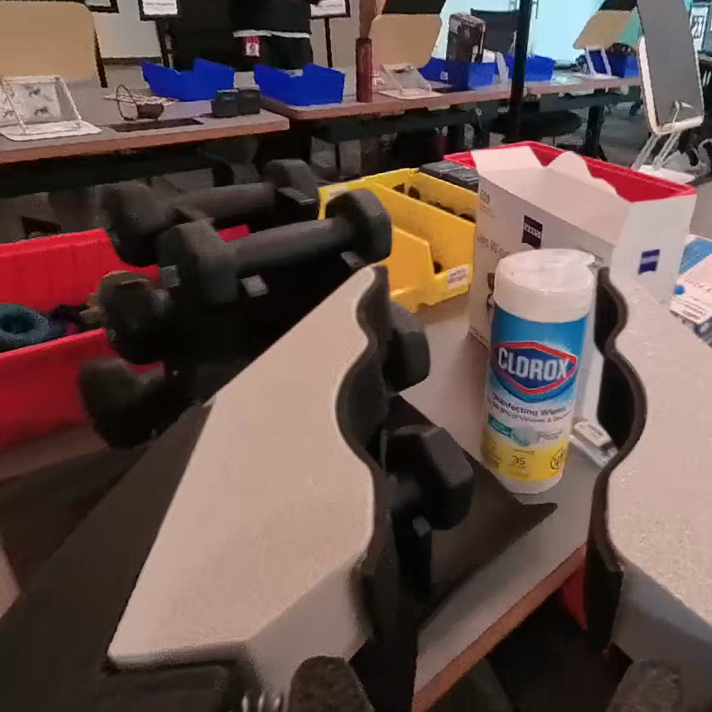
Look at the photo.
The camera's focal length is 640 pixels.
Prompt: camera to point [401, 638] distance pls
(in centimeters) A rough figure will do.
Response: 47 centimetres

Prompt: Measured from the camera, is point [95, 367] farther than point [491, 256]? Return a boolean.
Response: false

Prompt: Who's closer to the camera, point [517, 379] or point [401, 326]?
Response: point [401, 326]

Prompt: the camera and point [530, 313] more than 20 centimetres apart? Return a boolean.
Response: true

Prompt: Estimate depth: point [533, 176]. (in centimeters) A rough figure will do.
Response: 76 centimetres

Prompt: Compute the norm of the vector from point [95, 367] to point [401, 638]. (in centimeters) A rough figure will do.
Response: 33 centimetres

